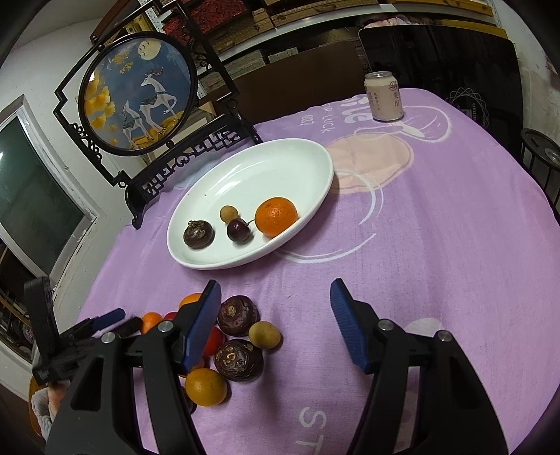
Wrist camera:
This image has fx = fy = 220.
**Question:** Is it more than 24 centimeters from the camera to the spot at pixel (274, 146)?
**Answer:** yes

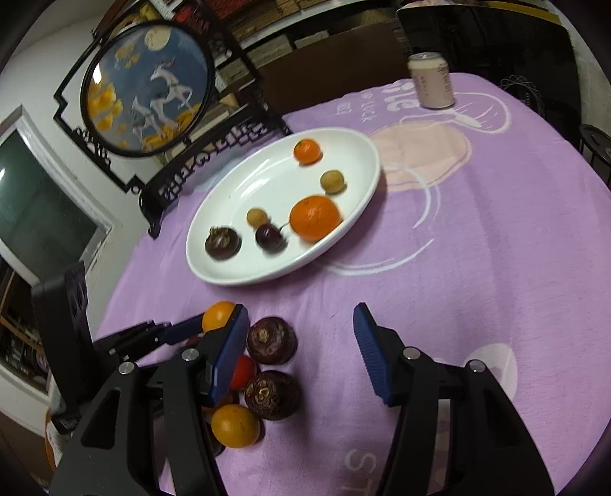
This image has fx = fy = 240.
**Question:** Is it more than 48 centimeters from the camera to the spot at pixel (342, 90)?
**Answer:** yes

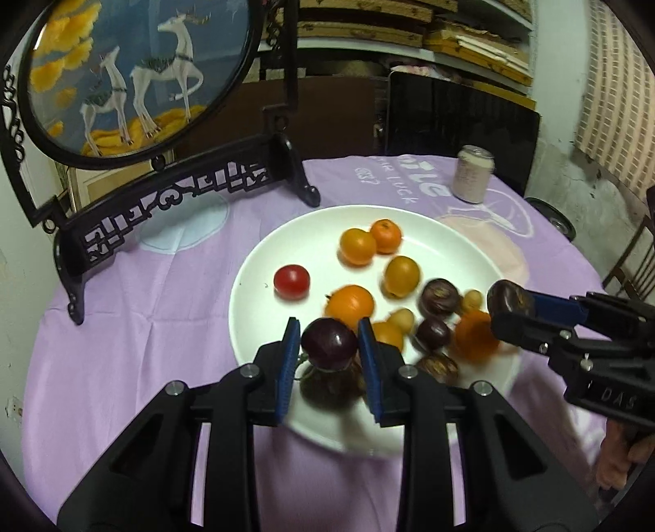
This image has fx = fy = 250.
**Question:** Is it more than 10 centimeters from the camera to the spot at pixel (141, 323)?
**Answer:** yes

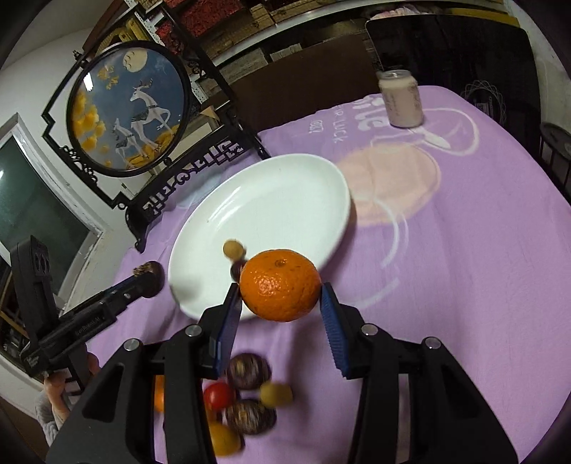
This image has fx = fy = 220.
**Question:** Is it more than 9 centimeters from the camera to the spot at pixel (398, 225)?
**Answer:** yes

